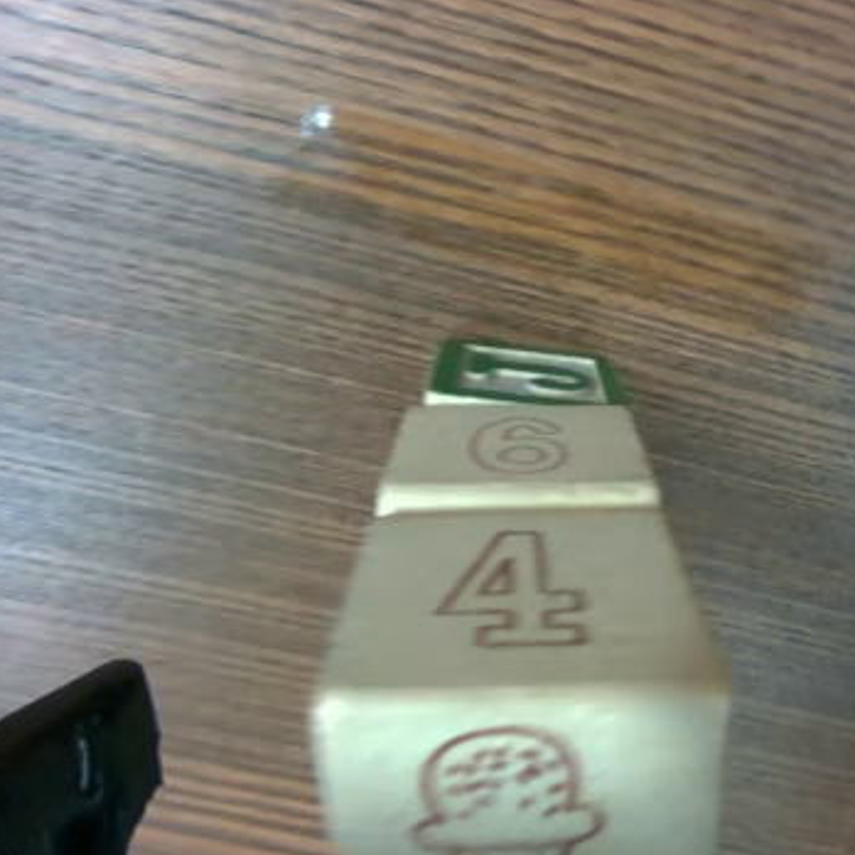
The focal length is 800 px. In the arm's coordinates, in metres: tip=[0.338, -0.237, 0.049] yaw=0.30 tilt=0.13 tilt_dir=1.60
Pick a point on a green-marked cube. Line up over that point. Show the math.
Green-marked cube: at (490, 372)
Spot straight below the gripper: (524, 498)
Gap right in the picture ≈ -0.005 m
Gap up in the picture ≈ 0.030 m
Picture right, in the arm's axes = (cos(yaw), sin(yaw)) = (cos(0.30), sin(0.30)) = (0.955, 0.296)
Picture up, in the arm's axes = (-sin(yaw), cos(yaw)) = (-0.296, 0.955)
Move = gap right * picture right + gap up * picture up = -0.005 * (0.955, 0.296) + 0.030 * (-0.296, 0.955) = (-0.014, 0.027) m
Goal = tip + move = (0.338, -0.237) + (-0.014, 0.027) = (0.324, -0.210) m
Length of the move = sqrt((-0.014)^2 + 0.027^2) = 0.030 m
Lined up already (within 0.02 m)? 0.030 >= 0.02, so no
